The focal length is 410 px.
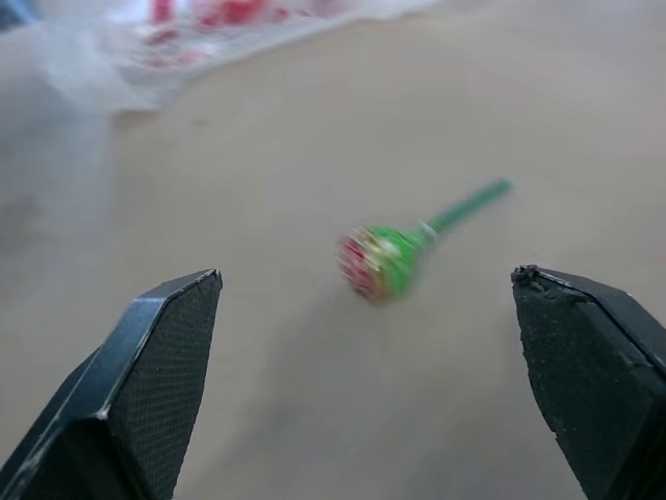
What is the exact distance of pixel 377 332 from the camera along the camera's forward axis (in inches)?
5.20

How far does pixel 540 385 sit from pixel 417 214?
3.78 inches

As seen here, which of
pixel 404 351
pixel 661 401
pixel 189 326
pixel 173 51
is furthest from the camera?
pixel 173 51

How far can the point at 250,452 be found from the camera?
0.292 feet

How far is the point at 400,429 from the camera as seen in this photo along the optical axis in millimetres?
89

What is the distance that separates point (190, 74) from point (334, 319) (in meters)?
0.285

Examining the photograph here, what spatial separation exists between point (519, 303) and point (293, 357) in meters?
0.067

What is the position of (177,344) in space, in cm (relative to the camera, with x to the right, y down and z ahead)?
(-2.7, 1.7, 7.5)

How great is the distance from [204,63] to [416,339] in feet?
1.027

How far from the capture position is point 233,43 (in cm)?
35.2

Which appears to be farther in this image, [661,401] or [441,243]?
[441,243]

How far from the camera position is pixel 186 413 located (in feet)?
0.254

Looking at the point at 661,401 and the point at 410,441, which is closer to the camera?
the point at 661,401

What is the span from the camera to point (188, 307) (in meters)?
0.083

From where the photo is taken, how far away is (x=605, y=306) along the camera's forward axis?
0.233 feet

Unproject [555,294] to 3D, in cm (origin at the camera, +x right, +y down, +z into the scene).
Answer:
(4.6, 0.9, 8.1)

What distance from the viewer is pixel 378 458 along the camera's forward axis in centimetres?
8.3

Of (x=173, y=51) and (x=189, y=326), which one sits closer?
(x=189, y=326)

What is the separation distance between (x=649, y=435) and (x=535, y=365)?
3.0cm

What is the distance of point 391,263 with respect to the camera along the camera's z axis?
0.427ft

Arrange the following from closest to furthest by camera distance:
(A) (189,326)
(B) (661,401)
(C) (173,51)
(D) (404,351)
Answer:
(B) (661,401) < (A) (189,326) < (D) (404,351) < (C) (173,51)

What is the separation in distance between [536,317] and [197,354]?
0.073 metres

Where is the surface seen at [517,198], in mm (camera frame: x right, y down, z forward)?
(78, -21, 166)
